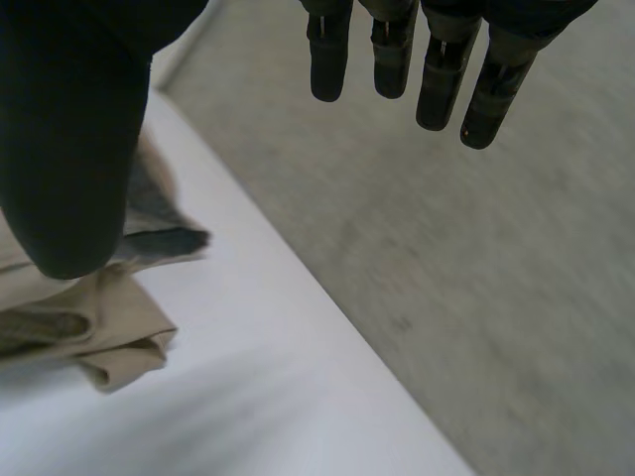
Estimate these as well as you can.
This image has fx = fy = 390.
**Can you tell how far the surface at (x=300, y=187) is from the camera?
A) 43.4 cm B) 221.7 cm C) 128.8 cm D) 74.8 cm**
D

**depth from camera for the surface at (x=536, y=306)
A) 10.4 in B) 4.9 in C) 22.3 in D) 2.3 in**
C

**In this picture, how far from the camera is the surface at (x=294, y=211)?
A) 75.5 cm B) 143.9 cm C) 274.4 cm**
A

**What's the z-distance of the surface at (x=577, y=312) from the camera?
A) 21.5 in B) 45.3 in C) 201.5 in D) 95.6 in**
A

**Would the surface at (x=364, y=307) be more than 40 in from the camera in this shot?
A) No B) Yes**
A

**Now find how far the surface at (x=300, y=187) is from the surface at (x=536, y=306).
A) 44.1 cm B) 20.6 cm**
A

